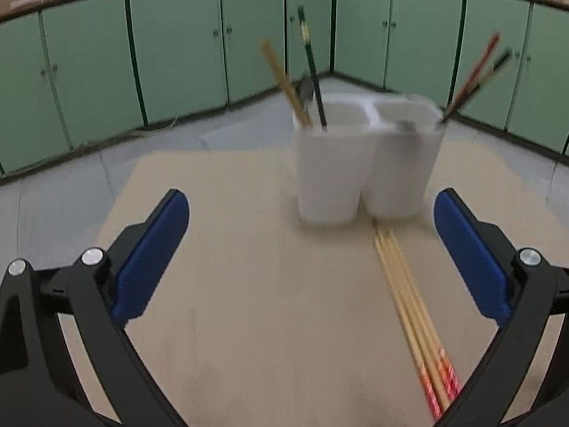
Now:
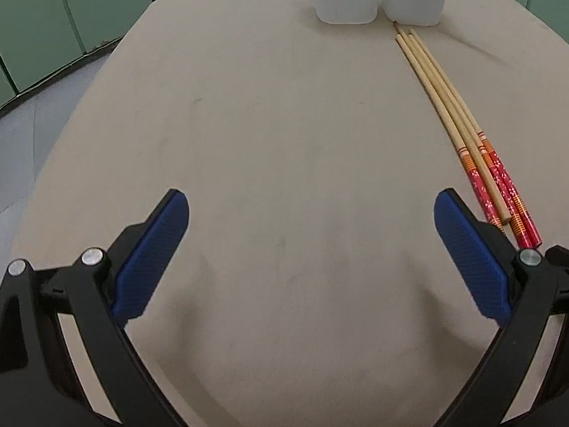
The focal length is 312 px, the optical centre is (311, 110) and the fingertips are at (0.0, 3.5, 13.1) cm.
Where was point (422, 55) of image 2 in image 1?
[397, 267]
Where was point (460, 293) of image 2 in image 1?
out of view
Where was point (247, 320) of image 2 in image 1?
out of view
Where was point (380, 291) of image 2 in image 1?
out of view
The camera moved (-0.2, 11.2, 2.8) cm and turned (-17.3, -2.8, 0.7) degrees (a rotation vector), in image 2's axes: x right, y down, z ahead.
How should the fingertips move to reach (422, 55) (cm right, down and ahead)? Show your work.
Same point in image 1: (397, 267)
Lens distortion: too large to triangulate
Depth ≈ 26.4 cm
Right of the camera ≈ 10.0 cm
Down from the camera ≈ -4.9 cm
From the fingertips = (right, down, depth) − fingertips = (10.0, -4.9, 26.4) − (0.0, 3.5, 13.1) = (10.0, -8.4, 13.3) cm
Between the fingers? no
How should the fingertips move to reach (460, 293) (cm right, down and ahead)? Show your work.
Same point in image 1: out of view, so can't triangulate
Depth ≈ 11.6 cm
Right of the camera ≈ 7.0 cm
Down from the camera ≈ 8.7 cm
From the fingertips = (right, down, depth) − fingertips = (7.0, 8.7, 11.6) − (0.0, 3.5, 13.1) = (7.0, 5.2, -1.5) cm
Between the fingers? no
